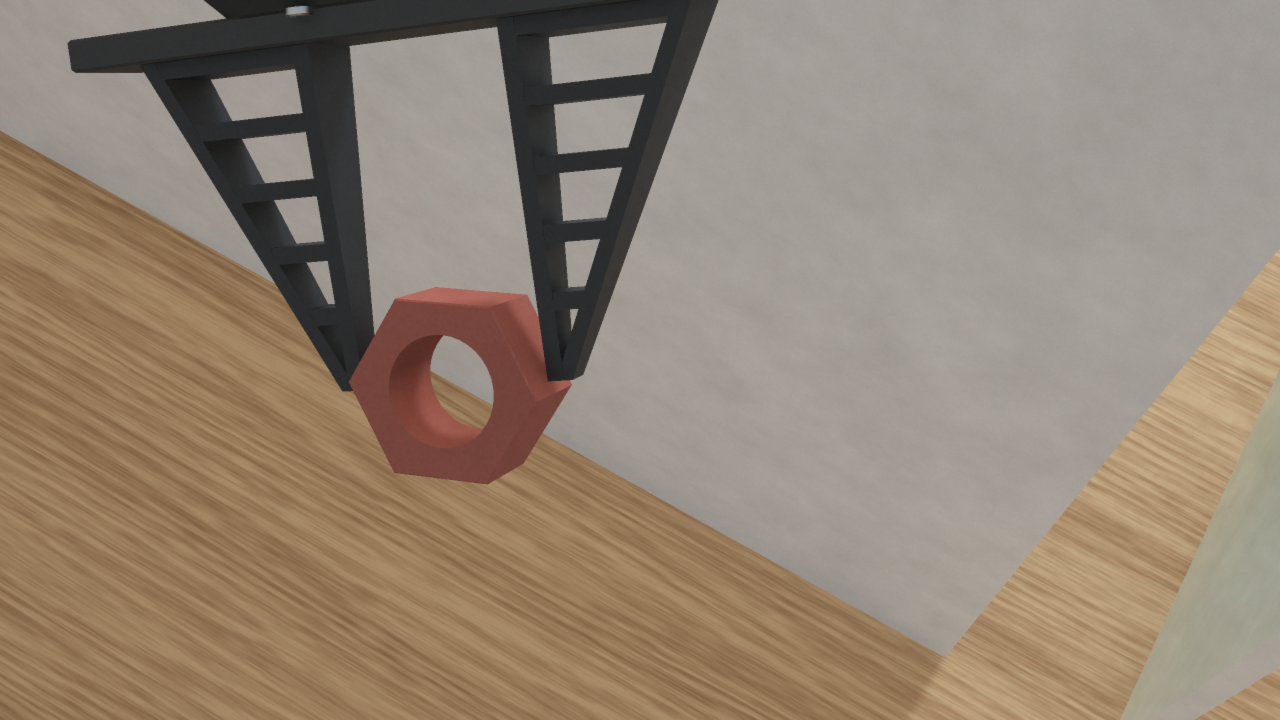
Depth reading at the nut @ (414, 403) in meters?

Approximately 0.30 m.

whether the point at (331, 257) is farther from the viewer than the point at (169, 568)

No

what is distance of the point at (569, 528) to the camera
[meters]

About 1.45 m from the camera.

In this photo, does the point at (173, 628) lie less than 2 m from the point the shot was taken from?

Yes

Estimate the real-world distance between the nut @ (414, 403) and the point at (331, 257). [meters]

It's about 0.03 m.

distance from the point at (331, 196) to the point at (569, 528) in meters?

Close to 1.16 m.

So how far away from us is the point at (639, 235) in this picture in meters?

About 1.05 m from the camera.

